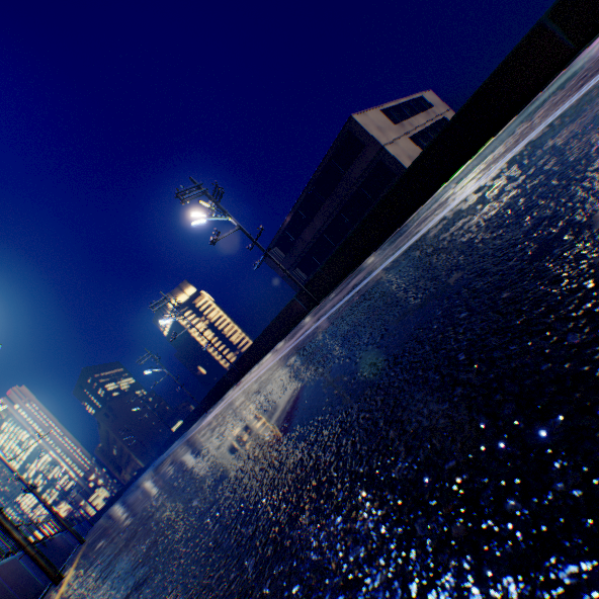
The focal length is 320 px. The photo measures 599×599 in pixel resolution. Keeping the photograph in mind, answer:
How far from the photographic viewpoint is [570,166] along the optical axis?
1641 millimetres

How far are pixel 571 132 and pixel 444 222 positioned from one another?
60.0 inches

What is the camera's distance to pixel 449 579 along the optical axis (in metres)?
0.50

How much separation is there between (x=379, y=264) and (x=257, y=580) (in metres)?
5.81

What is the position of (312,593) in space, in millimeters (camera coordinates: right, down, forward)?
(28, 642, 707)

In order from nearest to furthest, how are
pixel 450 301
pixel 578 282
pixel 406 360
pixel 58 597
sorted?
pixel 578 282 < pixel 406 360 < pixel 450 301 < pixel 58 597

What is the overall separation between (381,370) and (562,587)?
1085 millimetres

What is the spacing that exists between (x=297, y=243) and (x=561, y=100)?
2619 centimetres

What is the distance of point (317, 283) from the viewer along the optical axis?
17.1 meters

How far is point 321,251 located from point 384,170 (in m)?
9.20

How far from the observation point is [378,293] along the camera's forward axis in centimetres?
339

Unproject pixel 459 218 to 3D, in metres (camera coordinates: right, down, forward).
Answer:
(1.53, -0.77, 3.09)

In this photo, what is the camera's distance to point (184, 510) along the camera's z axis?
2538mm

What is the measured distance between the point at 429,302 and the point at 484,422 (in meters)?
1.09

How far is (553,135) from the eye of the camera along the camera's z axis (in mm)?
2626

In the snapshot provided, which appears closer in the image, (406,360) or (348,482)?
(348,482)

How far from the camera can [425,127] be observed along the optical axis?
90.8 ft

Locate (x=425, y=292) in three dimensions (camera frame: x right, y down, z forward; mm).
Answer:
(752, -39, 1938)

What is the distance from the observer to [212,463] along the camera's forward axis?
3.26 m

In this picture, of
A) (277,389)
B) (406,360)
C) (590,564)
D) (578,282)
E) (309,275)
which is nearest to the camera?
(590,564)

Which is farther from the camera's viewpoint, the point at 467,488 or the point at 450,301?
the point at 450,301

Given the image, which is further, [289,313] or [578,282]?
[289,313]

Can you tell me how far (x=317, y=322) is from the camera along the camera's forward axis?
7602 mm
